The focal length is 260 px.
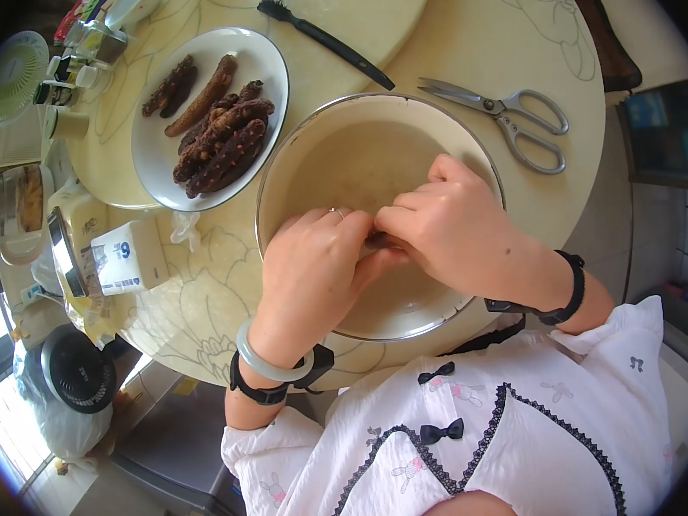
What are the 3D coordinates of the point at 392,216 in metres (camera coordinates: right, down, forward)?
(0.036, -0.031, 0.189)

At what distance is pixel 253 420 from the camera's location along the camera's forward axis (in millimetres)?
257

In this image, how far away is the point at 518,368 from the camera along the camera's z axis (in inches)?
7.79

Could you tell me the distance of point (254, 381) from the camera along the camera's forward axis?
21.5 cm

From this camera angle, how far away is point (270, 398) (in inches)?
8.72

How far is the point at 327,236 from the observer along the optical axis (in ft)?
0.598

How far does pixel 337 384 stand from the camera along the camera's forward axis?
34.3 centimetres

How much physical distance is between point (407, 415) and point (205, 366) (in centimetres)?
31.6

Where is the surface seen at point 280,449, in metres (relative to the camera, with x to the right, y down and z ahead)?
(-0.072, 0.220, 0.237)

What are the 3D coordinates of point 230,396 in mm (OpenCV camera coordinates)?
(-133, 164, 259)

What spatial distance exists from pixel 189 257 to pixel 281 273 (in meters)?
0.205

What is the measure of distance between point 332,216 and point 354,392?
8.11 inches

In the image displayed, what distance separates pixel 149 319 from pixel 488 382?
1.578ft

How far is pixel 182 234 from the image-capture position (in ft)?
0.897

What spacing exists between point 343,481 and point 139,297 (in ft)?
1.311

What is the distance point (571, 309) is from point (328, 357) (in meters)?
0.249

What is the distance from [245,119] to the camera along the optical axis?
178 mm

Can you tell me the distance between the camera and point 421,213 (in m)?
0.171

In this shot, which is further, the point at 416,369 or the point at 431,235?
the point at 416,369
